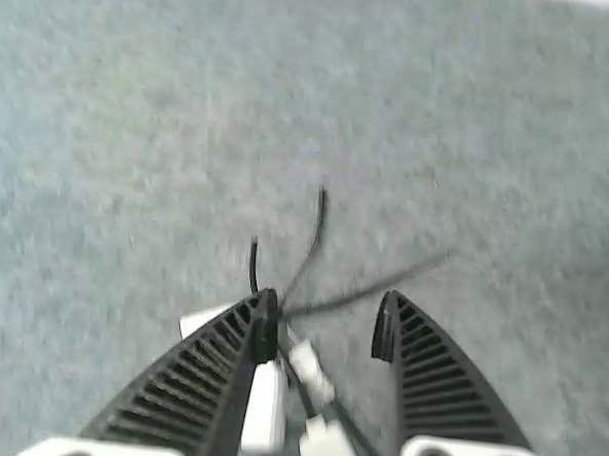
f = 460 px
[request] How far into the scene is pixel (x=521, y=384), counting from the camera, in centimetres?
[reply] Depth: 28.7 cm.
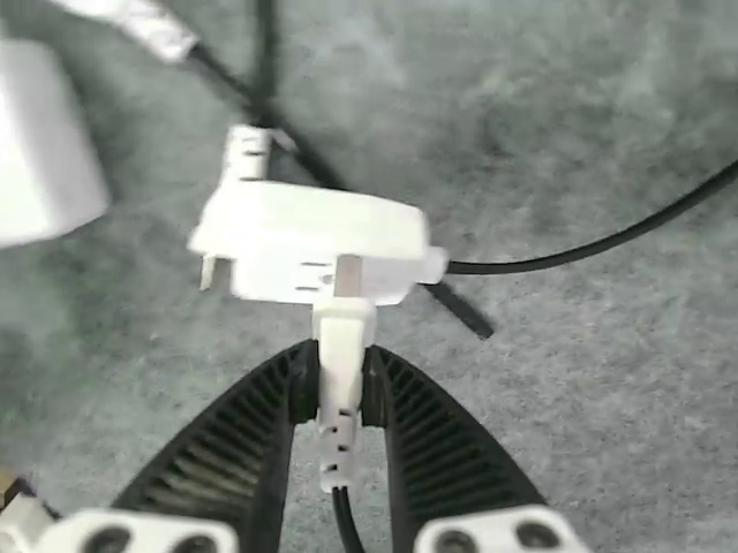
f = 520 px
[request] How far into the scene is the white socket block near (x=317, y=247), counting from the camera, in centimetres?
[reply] Depth: 12.7 cm.
